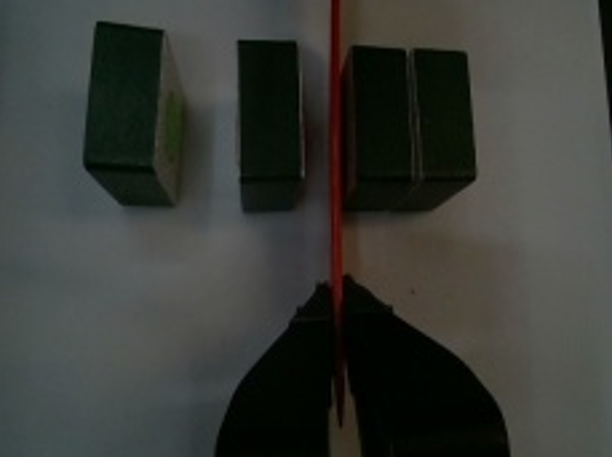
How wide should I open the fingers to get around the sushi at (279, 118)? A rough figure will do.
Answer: 17mm
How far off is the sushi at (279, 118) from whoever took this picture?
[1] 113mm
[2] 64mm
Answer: [1]
